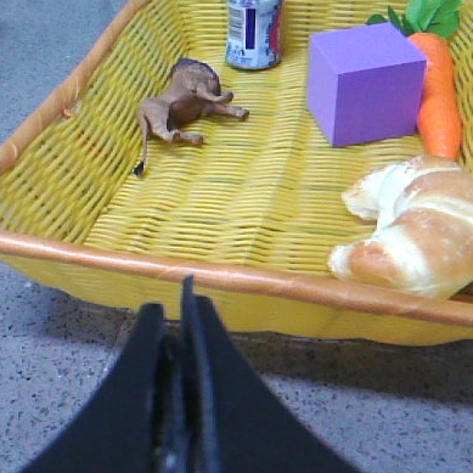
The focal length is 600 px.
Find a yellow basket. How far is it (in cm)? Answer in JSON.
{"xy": [241, 212], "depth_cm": 36.6}
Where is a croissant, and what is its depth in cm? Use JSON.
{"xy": [446, 220], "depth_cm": 27.6}
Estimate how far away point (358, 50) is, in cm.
40.3
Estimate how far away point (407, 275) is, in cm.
26.6
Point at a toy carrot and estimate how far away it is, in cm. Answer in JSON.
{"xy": [428, 23], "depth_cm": 47.9}
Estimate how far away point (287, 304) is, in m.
0.245
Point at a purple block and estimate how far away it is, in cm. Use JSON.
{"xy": [366, 69], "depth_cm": 38.4}
